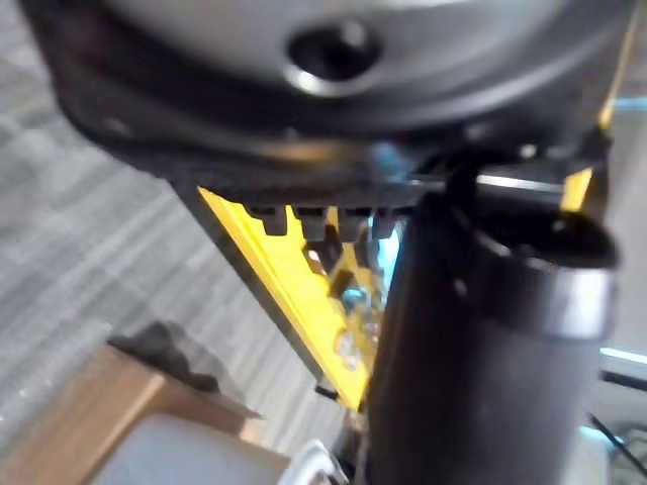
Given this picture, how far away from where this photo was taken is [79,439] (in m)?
0.551

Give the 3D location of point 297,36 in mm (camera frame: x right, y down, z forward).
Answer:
(-5, -30, 40)

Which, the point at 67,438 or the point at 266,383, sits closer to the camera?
the point at 67,438

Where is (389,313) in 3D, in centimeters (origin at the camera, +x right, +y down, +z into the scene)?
(1.1, 1.2, 6.5)

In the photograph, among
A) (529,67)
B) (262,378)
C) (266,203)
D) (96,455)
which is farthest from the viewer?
(262,378)

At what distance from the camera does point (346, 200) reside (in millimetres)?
81

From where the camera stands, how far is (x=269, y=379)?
50.40 inches

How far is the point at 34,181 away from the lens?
54.7 centimetres

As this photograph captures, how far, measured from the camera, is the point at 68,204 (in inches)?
23.41

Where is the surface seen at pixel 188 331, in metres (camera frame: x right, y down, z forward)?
(-0.434, 0.215, 0.879)

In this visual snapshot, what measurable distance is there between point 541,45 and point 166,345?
3.145 feet

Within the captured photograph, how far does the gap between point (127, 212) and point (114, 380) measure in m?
0.361

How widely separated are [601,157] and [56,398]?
0.889 m

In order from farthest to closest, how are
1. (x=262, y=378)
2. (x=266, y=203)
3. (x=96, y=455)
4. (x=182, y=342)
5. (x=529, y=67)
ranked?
(x=262, y=378), (x=182, y=342), (x=96, y=455), (x=266, y=203), (x=529, y=67)

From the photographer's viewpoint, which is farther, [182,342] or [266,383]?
[266,383]

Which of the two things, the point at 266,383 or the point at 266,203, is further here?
the point at 266,383

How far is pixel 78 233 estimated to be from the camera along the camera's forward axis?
61.6 cm

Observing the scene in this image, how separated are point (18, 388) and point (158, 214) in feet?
1.421

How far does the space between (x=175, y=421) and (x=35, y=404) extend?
1.019ft

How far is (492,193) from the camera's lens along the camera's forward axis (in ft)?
0.171

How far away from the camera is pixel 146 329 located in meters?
0.764

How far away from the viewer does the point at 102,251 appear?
656 millimetres

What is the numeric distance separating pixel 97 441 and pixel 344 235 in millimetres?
686
